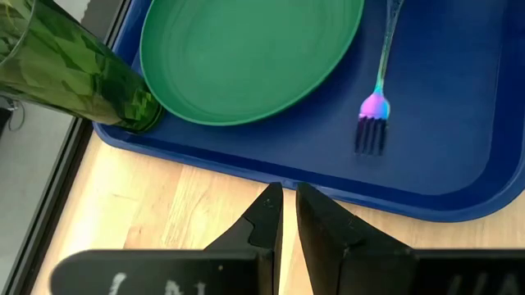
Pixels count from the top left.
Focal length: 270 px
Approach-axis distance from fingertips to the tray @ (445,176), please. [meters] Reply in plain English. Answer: In the pointing direction, the distance still to close between the jaws and the tray @ (445,176) is 0.097 meters.
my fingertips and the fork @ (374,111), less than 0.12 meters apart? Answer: No.
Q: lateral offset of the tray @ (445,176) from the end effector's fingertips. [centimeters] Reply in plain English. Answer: Lining my fingers up with the tray @ (445,176) takes a sideways move of 13.6 centimeters to the right.
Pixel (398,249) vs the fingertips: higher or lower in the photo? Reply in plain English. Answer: In the photo, pixel (398,249) appears lower than the fingertips.
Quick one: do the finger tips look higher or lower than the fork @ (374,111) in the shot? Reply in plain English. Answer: The finger tips are lower in the shot.
